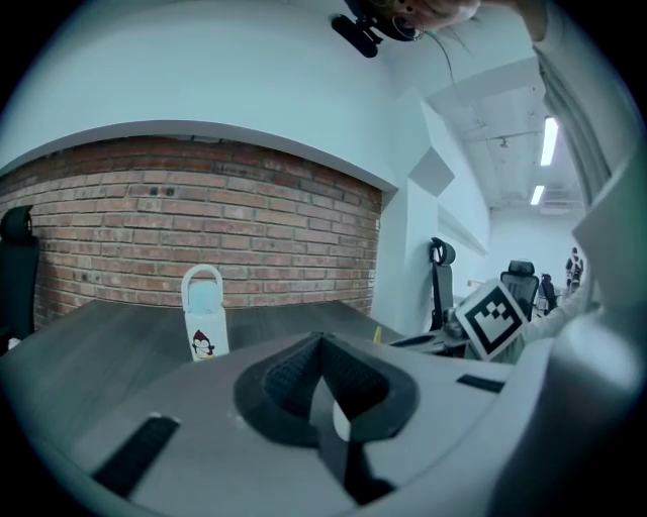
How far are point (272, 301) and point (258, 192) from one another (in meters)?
0.462

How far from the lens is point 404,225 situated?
2.473ft

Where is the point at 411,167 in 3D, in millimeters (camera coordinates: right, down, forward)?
(485, -500, 688)

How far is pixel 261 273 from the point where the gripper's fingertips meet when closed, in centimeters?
55.4

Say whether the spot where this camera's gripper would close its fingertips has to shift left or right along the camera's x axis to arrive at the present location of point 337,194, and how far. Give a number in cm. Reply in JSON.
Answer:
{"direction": "right", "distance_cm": 6.5}

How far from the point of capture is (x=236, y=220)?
0.535m

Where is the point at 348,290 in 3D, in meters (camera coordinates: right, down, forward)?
(0.141, 0.175, 0.824)

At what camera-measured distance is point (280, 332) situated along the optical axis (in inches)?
17.21

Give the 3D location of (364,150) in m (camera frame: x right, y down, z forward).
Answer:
(0.202, -0.523, 0.635)

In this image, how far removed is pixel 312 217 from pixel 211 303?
1.788ft

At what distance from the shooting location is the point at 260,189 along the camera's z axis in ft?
1.857

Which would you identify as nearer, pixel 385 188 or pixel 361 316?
pixel 361 316

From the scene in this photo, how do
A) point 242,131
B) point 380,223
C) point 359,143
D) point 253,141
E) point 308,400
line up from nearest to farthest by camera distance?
point 308,400 < point 242,131 < point 253,141 < point 359,143 < point 380,223

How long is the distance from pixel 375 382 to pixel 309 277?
2.148 feet

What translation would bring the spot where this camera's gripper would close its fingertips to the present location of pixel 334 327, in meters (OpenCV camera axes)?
(0.032, 0.189, 0.396)

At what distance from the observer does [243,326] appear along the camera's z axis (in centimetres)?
43.3

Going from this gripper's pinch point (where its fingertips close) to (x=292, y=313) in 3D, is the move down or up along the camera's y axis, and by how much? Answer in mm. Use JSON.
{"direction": "down", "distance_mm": 167}

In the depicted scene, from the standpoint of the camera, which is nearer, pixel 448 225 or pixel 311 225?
pixel 311 225

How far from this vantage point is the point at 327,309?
659 mm

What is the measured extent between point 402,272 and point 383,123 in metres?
0.881

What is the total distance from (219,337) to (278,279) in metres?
0.388

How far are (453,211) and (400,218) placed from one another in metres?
0.975

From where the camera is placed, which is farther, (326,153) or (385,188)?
(385,188)

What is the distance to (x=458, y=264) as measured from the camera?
1775mm

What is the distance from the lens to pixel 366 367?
0.063 meters

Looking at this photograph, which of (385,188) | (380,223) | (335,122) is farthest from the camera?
(380,223)

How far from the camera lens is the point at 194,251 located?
468 mm
